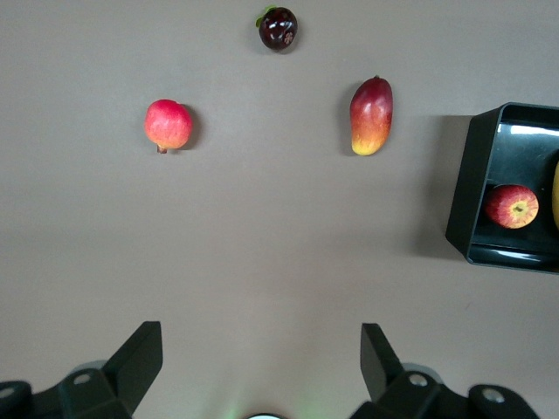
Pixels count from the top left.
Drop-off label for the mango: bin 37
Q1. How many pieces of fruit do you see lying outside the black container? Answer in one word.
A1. Three

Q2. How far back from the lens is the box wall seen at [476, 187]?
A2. approx. 51.6 centimeters

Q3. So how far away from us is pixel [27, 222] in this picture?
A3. approx. 64.9 centimeters

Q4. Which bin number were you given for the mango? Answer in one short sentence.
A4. The mango should go in bin 37.

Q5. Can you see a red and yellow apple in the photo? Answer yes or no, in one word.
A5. Yes

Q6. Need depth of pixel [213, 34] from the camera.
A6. approx. 56.5 centimeters

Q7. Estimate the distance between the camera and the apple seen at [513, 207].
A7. approx. 53.4 centimeters

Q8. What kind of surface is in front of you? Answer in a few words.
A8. A plain, light grey surface

